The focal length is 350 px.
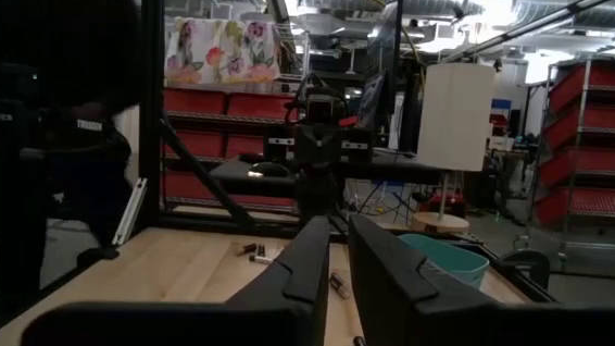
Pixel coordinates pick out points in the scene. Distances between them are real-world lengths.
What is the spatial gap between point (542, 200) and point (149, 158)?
3.670m

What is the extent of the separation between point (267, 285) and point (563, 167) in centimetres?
376.4

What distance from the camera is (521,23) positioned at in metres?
4.327

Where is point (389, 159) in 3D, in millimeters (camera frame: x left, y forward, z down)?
(-263, 1142, -44)

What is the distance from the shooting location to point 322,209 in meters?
0.768

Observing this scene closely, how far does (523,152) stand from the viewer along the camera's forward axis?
439.3cm

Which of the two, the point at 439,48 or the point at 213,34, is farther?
the point at 439,48

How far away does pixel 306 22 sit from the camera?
4.456 metres

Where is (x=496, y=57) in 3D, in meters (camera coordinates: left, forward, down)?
(-2.575, 4.829, -1.583)

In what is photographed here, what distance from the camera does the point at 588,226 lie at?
3.195 metres

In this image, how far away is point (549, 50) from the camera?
188.18 inches

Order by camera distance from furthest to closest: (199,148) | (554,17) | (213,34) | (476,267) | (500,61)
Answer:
(500,61), (554,17), (199,148), (213,34), (476,267)

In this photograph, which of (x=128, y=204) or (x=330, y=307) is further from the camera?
(x=128, y=204)

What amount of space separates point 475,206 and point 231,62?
12.098ft

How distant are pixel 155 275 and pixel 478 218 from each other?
14.424 feet

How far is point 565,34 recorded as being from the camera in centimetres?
473.0

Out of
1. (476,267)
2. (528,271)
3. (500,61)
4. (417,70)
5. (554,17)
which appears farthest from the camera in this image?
(500,61)

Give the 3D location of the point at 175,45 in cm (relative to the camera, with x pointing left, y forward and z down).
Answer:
(96.0, 252.4, -92.7)

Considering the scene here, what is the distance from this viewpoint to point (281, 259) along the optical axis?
75 millimetres

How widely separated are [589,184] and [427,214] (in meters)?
2.979

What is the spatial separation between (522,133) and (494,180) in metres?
0.797

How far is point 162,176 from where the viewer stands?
0.783 metres

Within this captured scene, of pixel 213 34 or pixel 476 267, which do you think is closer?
pixel 476 267
